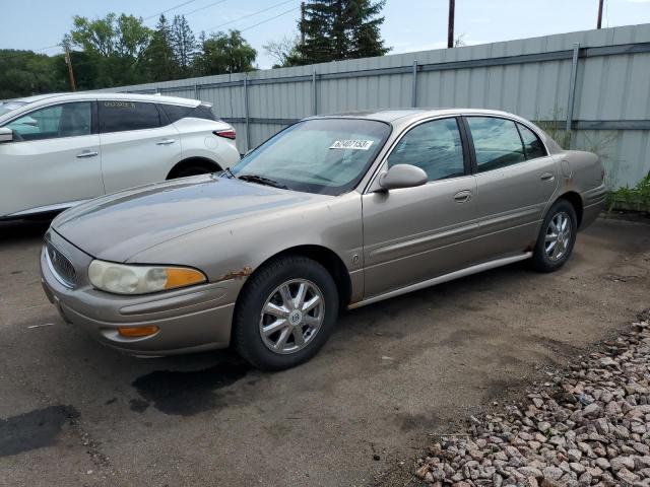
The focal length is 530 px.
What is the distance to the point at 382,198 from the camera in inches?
140

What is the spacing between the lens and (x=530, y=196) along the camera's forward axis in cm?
456

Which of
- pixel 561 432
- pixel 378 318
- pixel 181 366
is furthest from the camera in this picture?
pixel 378 318

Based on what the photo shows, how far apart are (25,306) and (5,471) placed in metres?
2.25

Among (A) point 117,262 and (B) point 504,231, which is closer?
(A) point 117,262

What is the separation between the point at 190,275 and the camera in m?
2.80

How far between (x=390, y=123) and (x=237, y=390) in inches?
84.9

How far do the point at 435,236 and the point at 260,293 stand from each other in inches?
58.9

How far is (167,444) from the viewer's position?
8.53 ft

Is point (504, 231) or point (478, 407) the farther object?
point (504, 231)

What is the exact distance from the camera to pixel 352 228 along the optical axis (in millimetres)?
3402

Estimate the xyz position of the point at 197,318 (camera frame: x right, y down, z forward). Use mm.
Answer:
(-679, 398, 2838)

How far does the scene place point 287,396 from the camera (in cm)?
302

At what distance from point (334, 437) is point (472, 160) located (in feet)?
8.20

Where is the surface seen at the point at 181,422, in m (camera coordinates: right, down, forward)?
(-0.75, 0.94, 2.78)

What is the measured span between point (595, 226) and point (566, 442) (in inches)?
198

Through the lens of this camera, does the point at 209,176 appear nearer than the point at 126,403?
No

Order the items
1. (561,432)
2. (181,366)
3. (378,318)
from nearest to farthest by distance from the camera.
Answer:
(561,432) → (181,366) → (378,318)

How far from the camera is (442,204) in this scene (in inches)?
153

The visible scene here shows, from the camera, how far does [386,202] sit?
358 centimetres

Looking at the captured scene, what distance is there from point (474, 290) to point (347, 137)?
182cm

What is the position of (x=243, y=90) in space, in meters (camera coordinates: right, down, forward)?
(-2.04, -3.81, 13.28)

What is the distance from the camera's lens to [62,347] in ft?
11.9
